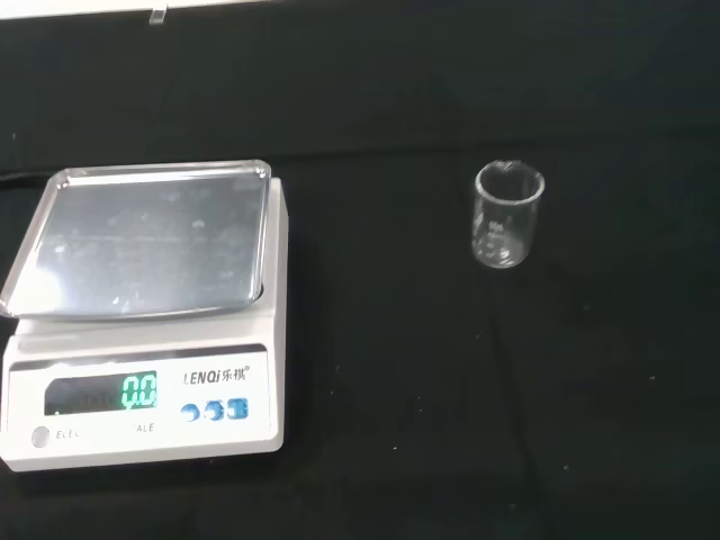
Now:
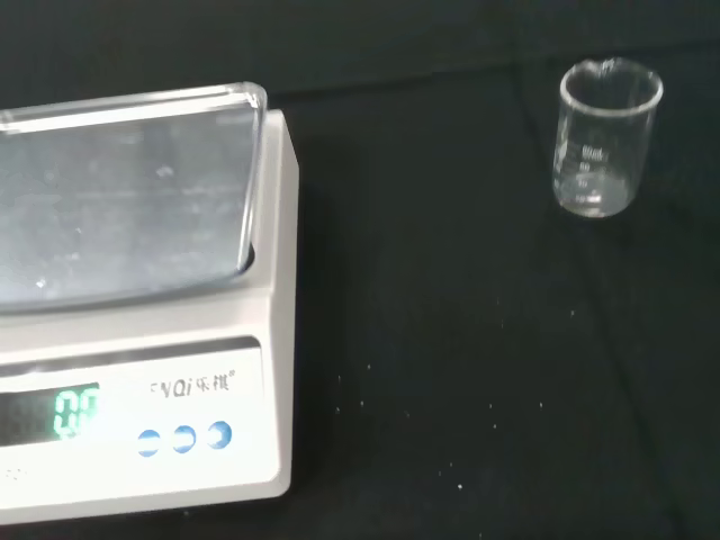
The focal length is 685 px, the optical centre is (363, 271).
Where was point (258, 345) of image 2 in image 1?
[265, 350]
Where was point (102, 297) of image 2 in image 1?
[159, 313]
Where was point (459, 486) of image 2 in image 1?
[394, 448]
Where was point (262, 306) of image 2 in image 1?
[268, 323]
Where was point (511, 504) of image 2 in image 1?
[427, 460]
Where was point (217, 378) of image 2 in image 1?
[237, 371]
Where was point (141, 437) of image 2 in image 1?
[183, 408]
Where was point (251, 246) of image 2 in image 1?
[262, 283]
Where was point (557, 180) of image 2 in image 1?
[474, 240]
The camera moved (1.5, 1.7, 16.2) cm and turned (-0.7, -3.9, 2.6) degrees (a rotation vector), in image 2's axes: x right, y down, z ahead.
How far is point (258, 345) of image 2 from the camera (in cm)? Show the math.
In image 1: (265, 350)
Lens distortion: small
With the camera's turn undone = (265, 350) rotated by (0.7, 3.9, -2.6) degrees = (316, 344)
Shift in x = 316 - 258 = 58 px
Pixels from centre = 316 - 363 = -47 px
Depth = (focal length × move right - pixels from centre × move ahead) / shift = (685 × 1.5 - (-47) × 16.2) / 58 = (1027.5 - (-761.4)) / 58 = 1788.9 / 58 = 30.8 cm
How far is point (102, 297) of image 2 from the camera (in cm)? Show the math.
In image 1: (159, 313)
Lens distortion: small
With the camera's turn undone = (159, 313) rotated by (0.7, 3.9, -2.6) degrees = (211, 312)
Shift in x = 211 - 102 = 109 px
Pixels from centre = 211 - 363 = -152 px
Depth = (focal length × move right - pixels from centre × move ahead) / shift = (685 × 1.5 - (-152) × 16.2) / 109 = (1027.5 - (-2462.4)) / 109 = 3489.9 / 109 = 32.0 cm
